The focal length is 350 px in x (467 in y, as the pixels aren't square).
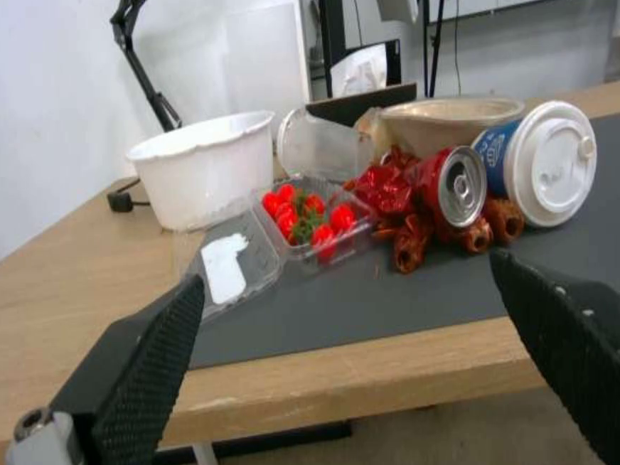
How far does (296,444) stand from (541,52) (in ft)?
9.43

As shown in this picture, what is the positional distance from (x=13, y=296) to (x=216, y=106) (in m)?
0.47

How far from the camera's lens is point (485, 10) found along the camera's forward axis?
226.0 cm

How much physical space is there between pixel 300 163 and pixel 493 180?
0.921 feet

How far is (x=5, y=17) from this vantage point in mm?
722

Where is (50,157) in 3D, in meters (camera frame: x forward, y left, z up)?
(0.803, 0.601, 0.131)

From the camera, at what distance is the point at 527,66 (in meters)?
2.65

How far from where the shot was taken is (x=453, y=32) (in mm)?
2594

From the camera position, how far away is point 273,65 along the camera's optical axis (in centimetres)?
72.4

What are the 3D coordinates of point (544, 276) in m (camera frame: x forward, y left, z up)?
(0.090, -0.063, -0.009)

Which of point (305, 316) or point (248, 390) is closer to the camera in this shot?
point (248, 390)

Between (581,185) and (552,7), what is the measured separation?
3.00 m

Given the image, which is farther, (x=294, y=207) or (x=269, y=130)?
(x=269, y=130)

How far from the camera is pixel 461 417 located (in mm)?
1031

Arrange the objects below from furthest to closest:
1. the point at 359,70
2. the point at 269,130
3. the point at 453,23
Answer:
1. the point at 453,23
2. the point at 359,70
3. the point at 269,130

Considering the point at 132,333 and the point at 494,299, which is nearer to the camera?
the point at 132,333

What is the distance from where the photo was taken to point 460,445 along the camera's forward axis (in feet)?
3.14

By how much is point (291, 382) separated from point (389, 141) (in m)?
0.36

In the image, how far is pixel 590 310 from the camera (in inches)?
3.04

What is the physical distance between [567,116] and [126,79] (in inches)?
31.34

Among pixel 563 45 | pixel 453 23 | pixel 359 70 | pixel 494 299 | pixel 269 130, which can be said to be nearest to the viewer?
pixel 494 299

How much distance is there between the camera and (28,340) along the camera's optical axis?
1.043ft

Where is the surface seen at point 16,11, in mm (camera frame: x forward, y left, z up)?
(719, 603, 341)
